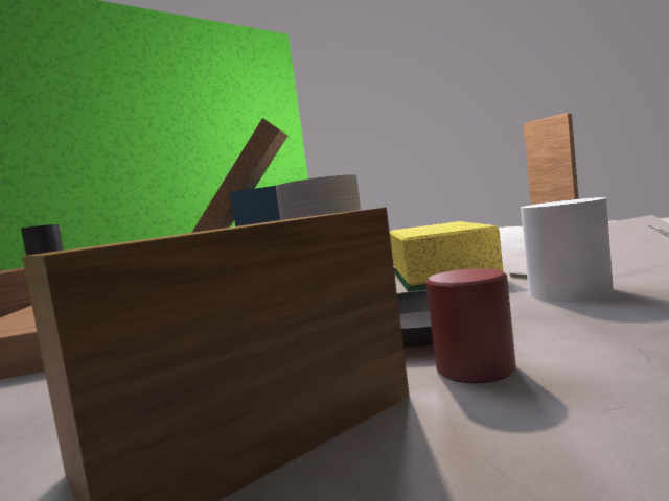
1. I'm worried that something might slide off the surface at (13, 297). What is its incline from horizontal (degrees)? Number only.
90
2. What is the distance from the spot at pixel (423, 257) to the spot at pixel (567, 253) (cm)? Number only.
9.2
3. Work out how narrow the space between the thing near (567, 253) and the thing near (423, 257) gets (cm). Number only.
3.1
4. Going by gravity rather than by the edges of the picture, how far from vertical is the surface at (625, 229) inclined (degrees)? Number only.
60
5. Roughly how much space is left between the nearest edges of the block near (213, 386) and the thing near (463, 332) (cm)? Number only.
1.7
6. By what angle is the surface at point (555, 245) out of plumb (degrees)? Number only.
0
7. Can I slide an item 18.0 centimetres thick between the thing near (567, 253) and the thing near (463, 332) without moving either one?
no
